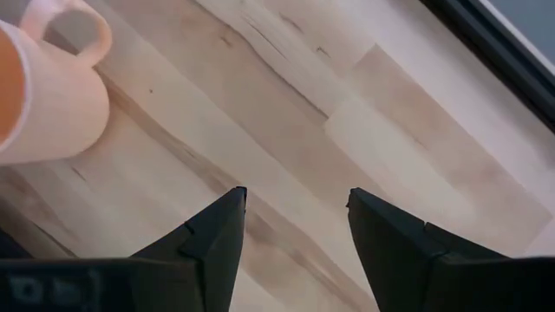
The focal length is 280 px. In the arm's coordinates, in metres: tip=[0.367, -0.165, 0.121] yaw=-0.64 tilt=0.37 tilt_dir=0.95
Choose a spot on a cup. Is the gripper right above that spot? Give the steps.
Cup: at (48, 82)
Spot straight below the gripper: (290, 179)
Error right in the image ≈ -0.140 m
Error up in the image ≈ 0.061 m
Image right, in the arm's axes = (cos(yaw), sin(yaw)) = (cos(-0.64), sin(-0.64)) = (0.802, -0.597)
Image up, in the arm's axes = (-sin(yaw), cos(yaw)) = (0.597, 0.802)
Move = error right × image right + error up × image up = -0.140 × (0.802, -0.597) + 0.061 × (0.597, 0.802) = (-0.076, 0.133) m
Target = tip + move = (0.367, -0.165) + (-0.076, 0.133) = (0.291, -0.032) m
Length of the move = √((-0.076)² + 0.133²) = 0.153 m
Lined up (within 0.02 m)? 0.153 ≥ 0.02, so no
